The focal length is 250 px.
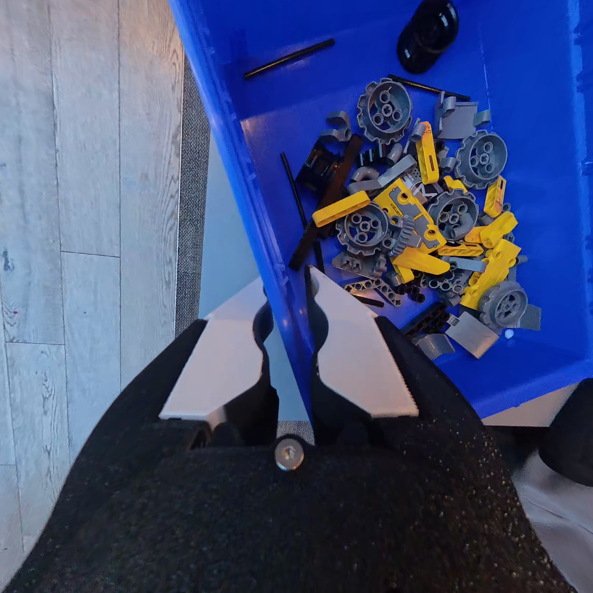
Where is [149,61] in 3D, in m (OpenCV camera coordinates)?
(-0.420, -0.671, 0.711)

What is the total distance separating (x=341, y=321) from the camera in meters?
0.10

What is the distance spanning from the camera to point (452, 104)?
163 mm

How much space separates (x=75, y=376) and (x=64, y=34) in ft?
3.29

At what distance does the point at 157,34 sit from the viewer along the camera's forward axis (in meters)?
0.70

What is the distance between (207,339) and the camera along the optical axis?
0.09 metres

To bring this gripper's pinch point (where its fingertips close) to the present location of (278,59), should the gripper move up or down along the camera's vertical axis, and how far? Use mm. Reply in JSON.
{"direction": "up", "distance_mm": 129}

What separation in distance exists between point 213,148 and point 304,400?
17.0 centimetres

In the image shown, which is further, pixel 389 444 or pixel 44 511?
pixel 44 511

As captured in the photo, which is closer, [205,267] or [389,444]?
[389,444]

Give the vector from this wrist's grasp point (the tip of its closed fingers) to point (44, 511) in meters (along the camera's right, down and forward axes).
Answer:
(-0.930, 0.808, 0.764)

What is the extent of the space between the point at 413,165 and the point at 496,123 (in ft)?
0.25

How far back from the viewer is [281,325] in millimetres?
104

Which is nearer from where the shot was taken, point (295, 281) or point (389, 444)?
point (389, 444)

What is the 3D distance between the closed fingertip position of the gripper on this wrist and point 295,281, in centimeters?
2.4

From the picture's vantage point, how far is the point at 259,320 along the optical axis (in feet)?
0.32

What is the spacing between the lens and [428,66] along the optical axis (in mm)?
164

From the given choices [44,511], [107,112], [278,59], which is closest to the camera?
[278,59]

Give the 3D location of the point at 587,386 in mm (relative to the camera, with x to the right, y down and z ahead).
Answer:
(287, 89, 246)

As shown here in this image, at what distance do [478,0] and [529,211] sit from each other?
140 mm

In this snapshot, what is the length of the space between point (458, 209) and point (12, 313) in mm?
1182

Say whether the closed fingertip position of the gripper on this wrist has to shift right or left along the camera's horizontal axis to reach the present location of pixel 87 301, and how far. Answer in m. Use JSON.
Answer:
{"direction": "left", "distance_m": 0.676}

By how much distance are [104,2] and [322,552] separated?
117.0 cm

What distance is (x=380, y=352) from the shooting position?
0.269 ft

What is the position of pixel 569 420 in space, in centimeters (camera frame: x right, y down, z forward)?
(27.3, 12.4, 24.8)

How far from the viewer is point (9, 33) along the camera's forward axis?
65.6cm

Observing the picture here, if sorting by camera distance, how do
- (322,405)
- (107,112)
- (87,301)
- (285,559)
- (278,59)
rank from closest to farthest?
(285,559), (322,405), (278,59), (107,112), (87,301)
